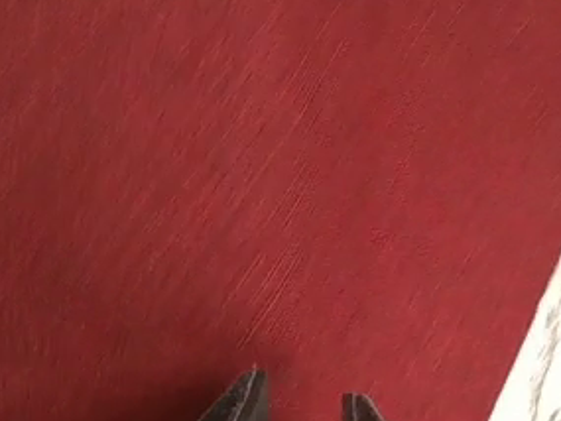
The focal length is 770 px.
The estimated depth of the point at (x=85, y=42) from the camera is 135 mm.
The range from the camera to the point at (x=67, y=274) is 132 mm.
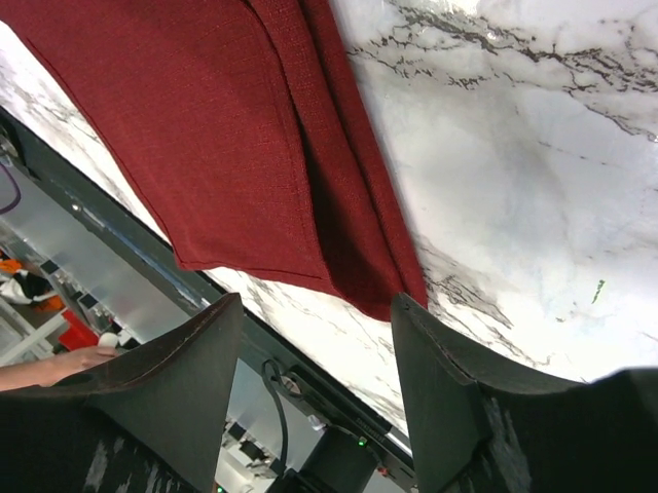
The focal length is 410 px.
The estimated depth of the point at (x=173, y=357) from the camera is 88 mm.
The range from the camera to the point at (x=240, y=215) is 267 mm.
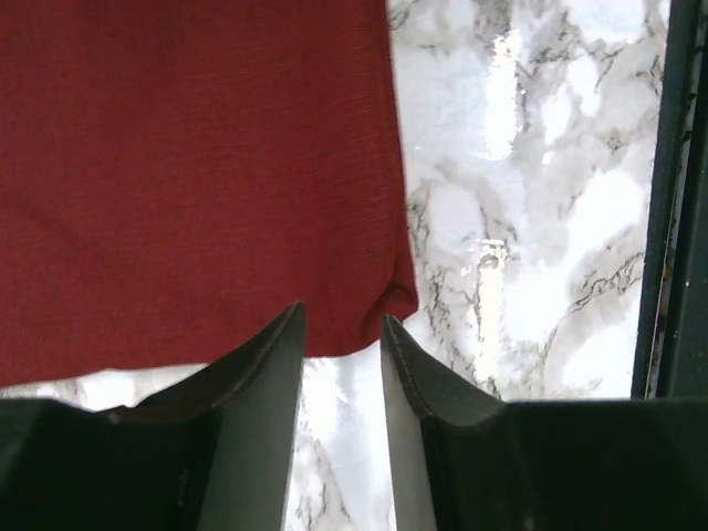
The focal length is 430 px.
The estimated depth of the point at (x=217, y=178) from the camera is 212 mm.
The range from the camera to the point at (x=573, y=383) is 219 mm.
